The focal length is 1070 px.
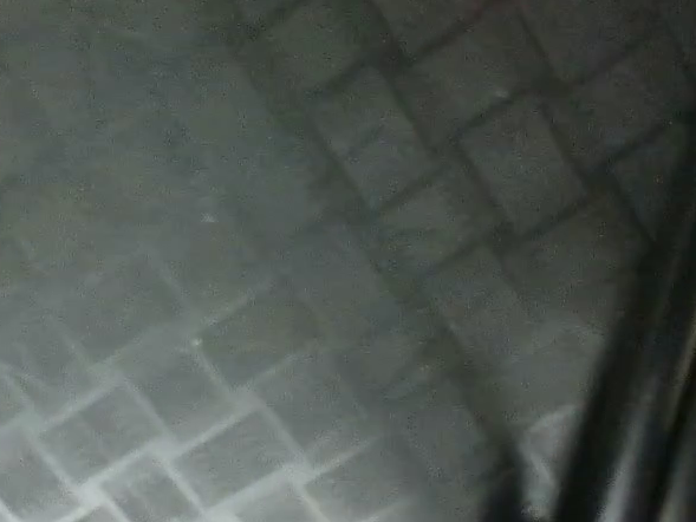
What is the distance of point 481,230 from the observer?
0.126m

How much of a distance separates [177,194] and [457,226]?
0.032 m

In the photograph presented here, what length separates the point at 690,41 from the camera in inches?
4.81

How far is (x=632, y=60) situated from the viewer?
12.3cm

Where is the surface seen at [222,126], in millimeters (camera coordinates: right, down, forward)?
(-14, -15, 122)

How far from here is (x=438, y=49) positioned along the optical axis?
121 millimetres

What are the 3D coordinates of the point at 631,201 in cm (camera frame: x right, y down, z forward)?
(3.1, -0.6, 12.6)

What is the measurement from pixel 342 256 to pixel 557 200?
2.5cm

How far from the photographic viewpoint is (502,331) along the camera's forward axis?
0.128 meters

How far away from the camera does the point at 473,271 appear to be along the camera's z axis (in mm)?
127

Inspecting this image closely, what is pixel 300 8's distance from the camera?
0.119 metres

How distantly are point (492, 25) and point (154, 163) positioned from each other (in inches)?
1.56

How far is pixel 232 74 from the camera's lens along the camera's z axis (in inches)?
4.74

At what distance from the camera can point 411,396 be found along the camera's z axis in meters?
0.126

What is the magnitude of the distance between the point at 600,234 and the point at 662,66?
1.9 cm

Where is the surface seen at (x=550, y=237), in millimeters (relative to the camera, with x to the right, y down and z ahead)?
(23, -2, 127)

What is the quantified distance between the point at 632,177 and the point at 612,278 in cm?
1.1
